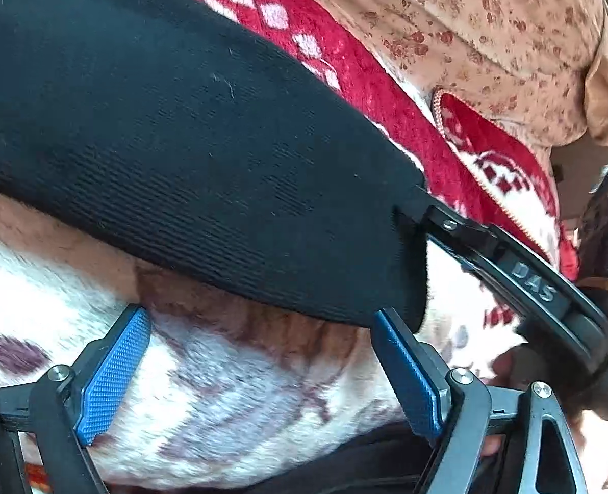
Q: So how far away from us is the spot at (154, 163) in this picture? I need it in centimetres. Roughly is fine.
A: 9cm
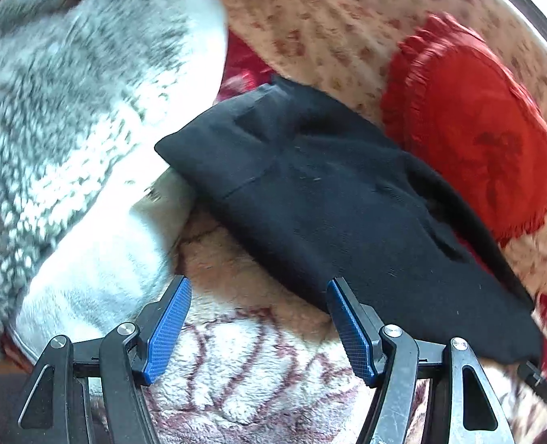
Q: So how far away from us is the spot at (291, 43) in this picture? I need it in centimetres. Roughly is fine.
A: 38cm
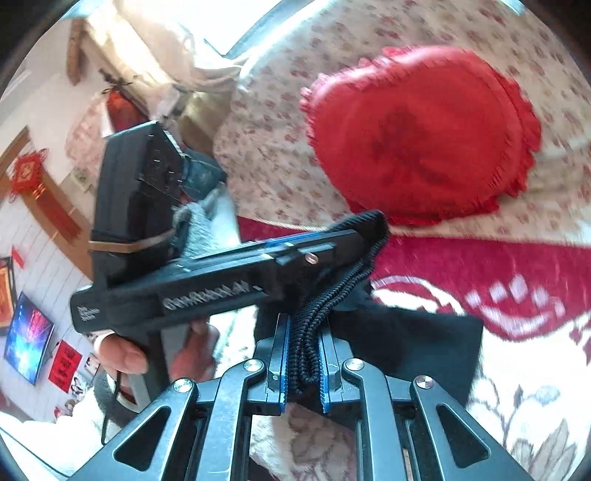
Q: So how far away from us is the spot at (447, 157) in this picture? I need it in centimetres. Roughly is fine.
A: 25cm
